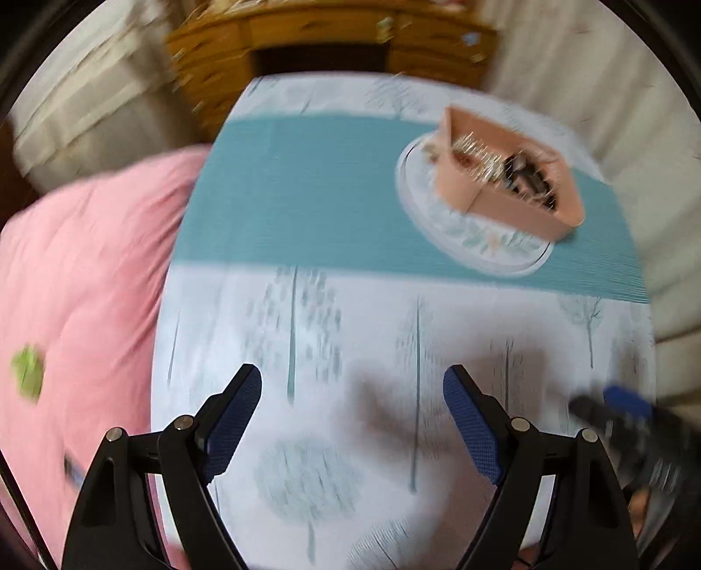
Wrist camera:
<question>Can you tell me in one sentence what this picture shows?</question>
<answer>A gripper with two dark fingers reaches over a table with a tree-patterned cover, where an open container of small items rests partly on a round plate.</answer>
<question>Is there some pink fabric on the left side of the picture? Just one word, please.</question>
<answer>Yes</answer>
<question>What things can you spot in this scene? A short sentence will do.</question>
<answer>I can see a covered table, a salmon-pink box of small items, a round plate, pink fabric, pale curtains, wooden furniture with drawers and a black gripper.</answer>
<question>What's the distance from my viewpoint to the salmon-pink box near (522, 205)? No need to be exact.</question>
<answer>205 mm</answer>
